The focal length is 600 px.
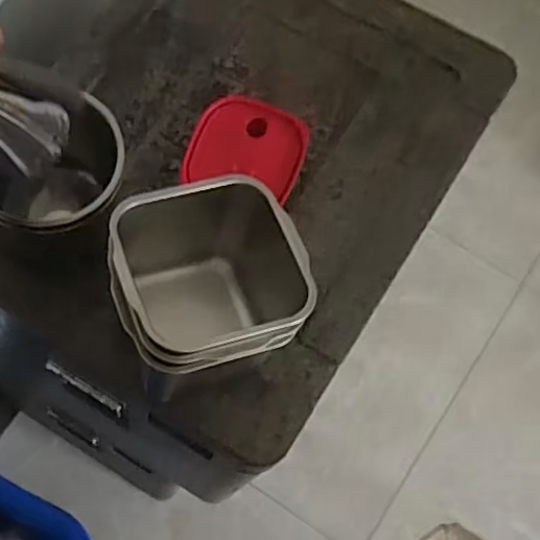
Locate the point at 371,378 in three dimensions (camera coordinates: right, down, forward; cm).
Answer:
(21.9, 25.1, 139.6)

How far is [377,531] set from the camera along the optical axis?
4.143 feet

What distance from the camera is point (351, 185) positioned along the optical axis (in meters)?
0.70

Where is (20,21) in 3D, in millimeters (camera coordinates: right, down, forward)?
(-298, -283, 758)

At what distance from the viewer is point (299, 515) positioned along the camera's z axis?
1243 mm

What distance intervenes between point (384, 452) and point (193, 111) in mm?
908

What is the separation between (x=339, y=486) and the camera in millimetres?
1288

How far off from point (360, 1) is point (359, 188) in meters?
0.25

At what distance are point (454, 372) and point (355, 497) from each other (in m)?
0.36

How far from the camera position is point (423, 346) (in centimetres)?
143.4

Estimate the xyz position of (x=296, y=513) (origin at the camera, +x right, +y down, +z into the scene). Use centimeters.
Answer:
(6.1, 51.7, 124.3)

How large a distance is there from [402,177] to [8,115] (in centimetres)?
40.9

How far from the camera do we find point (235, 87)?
749 mm

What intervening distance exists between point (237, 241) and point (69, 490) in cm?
85.4

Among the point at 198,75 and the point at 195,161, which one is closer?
the point at 195,161

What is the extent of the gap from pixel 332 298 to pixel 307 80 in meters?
0.26

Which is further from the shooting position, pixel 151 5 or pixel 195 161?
pixel 151 5

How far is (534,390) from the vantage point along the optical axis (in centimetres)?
157.3

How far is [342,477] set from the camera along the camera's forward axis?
4.253ft

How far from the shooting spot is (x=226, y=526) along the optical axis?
1193 mm
